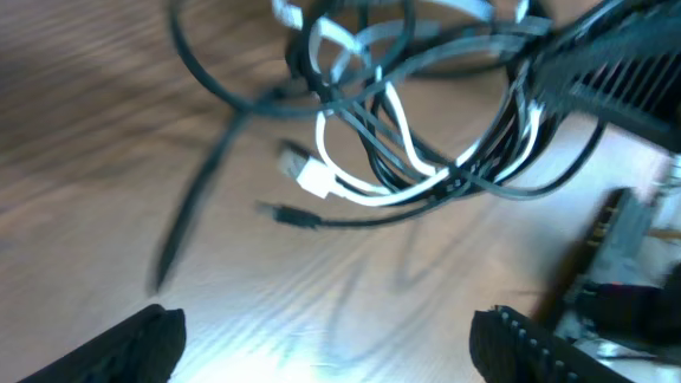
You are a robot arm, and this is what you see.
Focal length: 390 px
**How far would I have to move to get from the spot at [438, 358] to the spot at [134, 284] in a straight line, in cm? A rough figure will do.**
28 cm

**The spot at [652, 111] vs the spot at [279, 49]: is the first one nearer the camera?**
Yes

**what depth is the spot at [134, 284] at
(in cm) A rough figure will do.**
27 cm

